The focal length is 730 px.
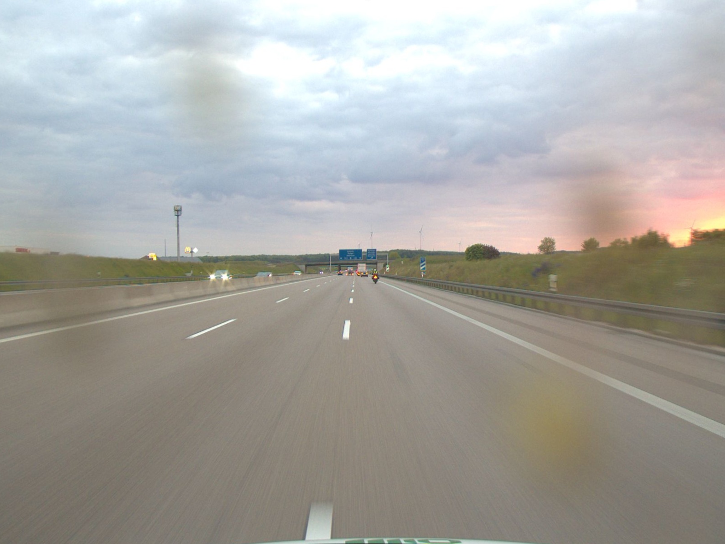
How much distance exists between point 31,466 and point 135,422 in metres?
1.62

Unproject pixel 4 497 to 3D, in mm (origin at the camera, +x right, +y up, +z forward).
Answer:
(-2381, -1429, 4883)

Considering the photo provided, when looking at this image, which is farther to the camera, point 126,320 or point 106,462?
point 126,320

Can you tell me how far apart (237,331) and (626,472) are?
12.9 meters

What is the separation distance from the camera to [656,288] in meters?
24.5

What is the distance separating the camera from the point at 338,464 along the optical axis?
570cm

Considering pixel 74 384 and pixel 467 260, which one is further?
pixel 467 260

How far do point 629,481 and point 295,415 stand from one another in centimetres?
345

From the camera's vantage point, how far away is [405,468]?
18.4 feet

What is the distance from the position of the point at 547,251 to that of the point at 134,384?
135 ft

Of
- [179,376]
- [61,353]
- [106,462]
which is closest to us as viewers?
[106,462]

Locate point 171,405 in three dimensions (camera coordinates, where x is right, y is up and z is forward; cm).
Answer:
(-212, -141, 812)

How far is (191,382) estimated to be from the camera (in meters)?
9.68

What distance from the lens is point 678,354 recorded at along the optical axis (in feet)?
43.5

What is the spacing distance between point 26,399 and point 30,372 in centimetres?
229

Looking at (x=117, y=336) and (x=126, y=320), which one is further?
(x=126, y=320)

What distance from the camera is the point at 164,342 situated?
48.8 feet

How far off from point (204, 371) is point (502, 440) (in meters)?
5.50

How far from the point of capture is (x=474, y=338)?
16036 millimetres

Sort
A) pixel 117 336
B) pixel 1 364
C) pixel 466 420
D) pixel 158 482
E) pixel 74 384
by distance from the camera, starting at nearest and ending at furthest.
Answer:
pixel 158 482, pixel 466 420, pixel 74 384, pixel 1 364, pixel 117 336

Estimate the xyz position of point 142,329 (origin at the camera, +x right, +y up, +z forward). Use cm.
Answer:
(-530, -133, 1761)

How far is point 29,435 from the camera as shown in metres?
6.63

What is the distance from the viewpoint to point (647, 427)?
716cm
